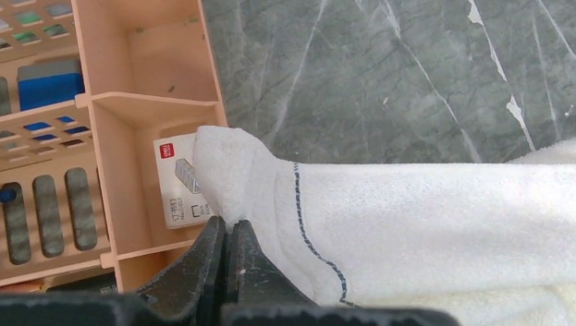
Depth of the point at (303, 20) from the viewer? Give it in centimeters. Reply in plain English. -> The point at (303, 20) has a depth from the camera of 29.9cm.
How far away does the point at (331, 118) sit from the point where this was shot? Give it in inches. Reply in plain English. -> The distance between the lens and the point at (331, 118) is 11.3in.
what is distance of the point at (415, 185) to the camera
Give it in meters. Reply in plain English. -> In camera coordinates, the point at (415, 185) has a depth of 0.207m.
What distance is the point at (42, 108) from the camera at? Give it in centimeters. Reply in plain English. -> Relative to the camera, the point at (42, 108) sits at a depth of 19.5cm.
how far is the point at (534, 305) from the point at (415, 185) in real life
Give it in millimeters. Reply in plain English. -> The actual distance between the point at (415, 185) and the point at (534, 305) is close to 99mm.
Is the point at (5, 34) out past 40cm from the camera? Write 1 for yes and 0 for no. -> 0
